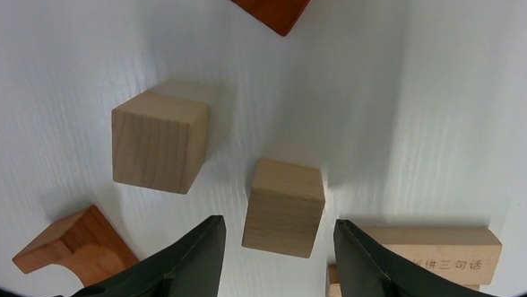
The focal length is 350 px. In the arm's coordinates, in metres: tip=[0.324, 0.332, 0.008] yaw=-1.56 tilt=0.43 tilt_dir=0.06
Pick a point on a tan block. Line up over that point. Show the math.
Tan block: pixel (462, 255)
Spot straight below the gripper: (275, 227)
Offset right in the picture ≈ 0.088 m
Offset up in the picture ≈ -0.021 m
Picture right, in the arm's axes = (cos(yaw), sin(yaw)) = (cos(-1.56), sin(-1.56)) = (0.011, -1.000)
Picture up, in the arm's axes = (-sin(yaw), cos(yaw)) = (1.000, 0.011)
Move = offset right · picture right + offset up · picture up = 0.088 · (0.011, -1.000) + (-0.021) · (1.000, 0.011) = (-0.020, -0.088) m
Target = tip + move = (0.324, 0.332) + (-0.020, -0.088) = (0.304, 0.244) m
Distance to move = √((-0.020)² + (-0.088)²) = 0.090 m
Lined up before moving (within 0.02 m)? 0.090 ≥ 0.02, so no
